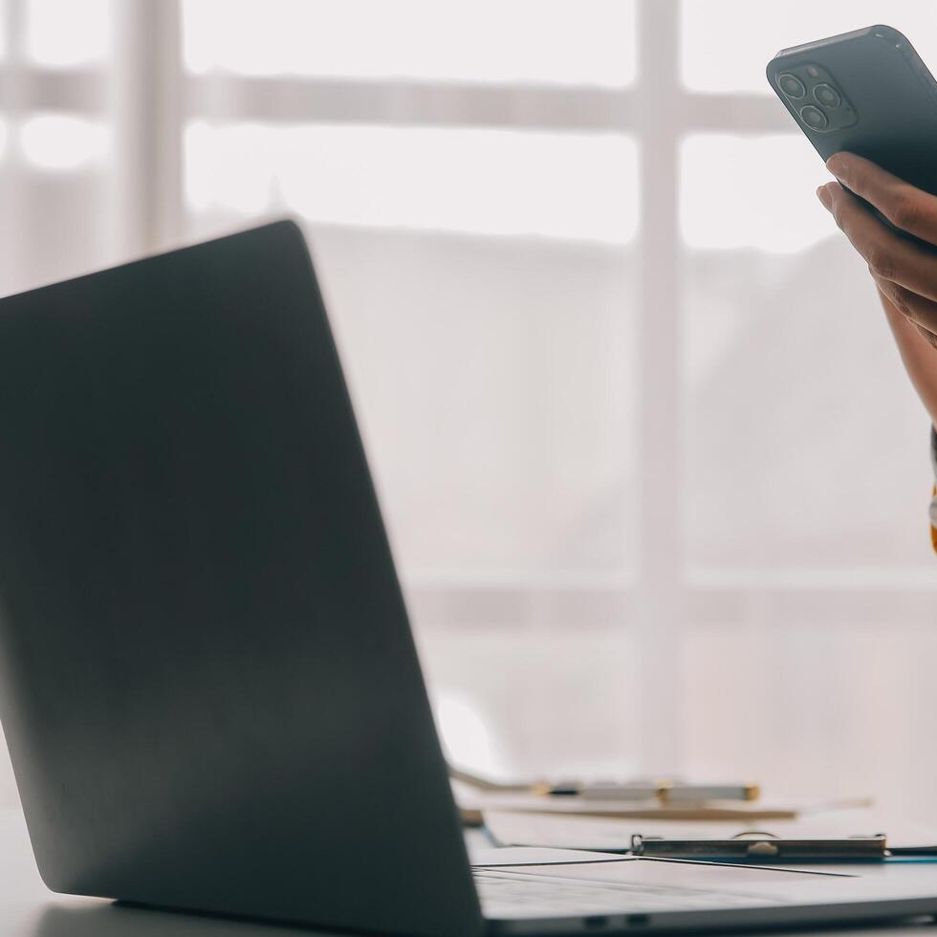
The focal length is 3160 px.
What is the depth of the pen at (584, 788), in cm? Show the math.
Edge pixels: (453, 780), (757, 797)
Real span across the view ≈ 16.5 cm
Span in the image = √((757 - 453)² + (797 - 780)²) = 304 px
Depth = focal length · real span / span in the image = 3160 · 16.5 / 304 = 171.5 cm
